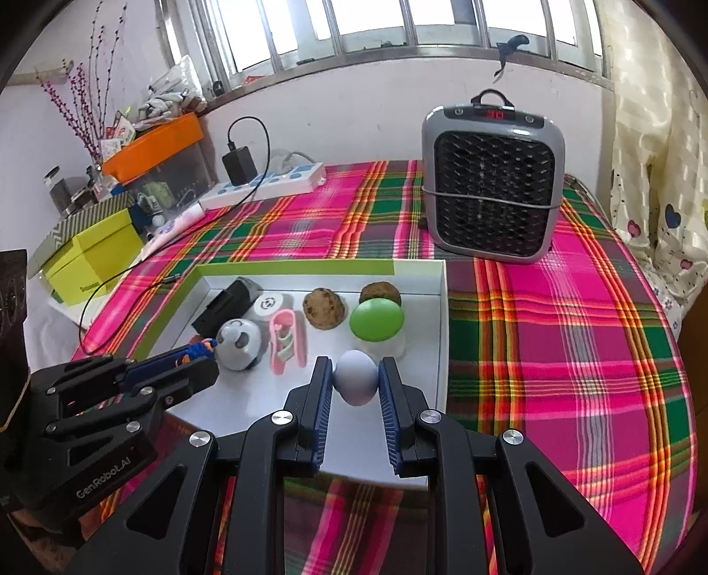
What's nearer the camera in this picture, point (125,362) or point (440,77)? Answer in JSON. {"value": "point (125,362)"}
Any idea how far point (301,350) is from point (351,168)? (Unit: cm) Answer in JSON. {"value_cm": 37.7}
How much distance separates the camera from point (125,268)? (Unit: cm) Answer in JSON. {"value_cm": 39.3}
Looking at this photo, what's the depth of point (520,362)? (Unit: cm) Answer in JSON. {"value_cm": 15.4}
